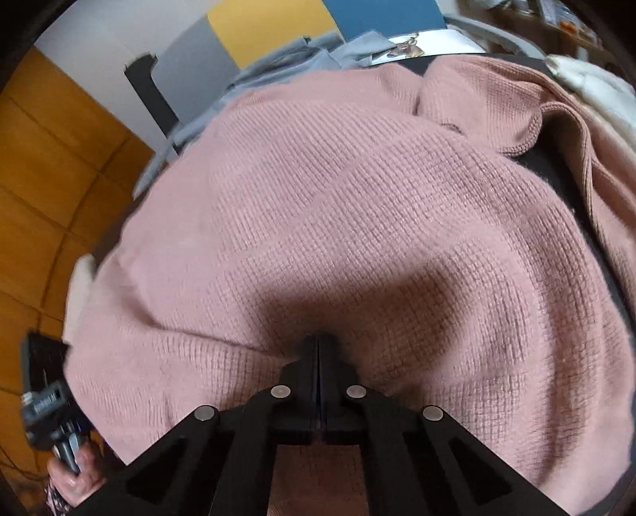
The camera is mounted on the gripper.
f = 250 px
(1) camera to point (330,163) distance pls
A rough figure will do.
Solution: 125 mm.
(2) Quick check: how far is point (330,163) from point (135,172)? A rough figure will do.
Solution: 1506 mm.
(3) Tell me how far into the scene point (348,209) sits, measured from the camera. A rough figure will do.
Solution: 120 mm.
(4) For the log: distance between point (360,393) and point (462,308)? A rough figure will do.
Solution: 56 mm.
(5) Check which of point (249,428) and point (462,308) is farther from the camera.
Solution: Point (462,308).
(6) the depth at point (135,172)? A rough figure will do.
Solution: 1037 mm.
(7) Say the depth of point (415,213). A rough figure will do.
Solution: 109 mm.
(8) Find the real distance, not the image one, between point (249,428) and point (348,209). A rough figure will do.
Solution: 105 mm.
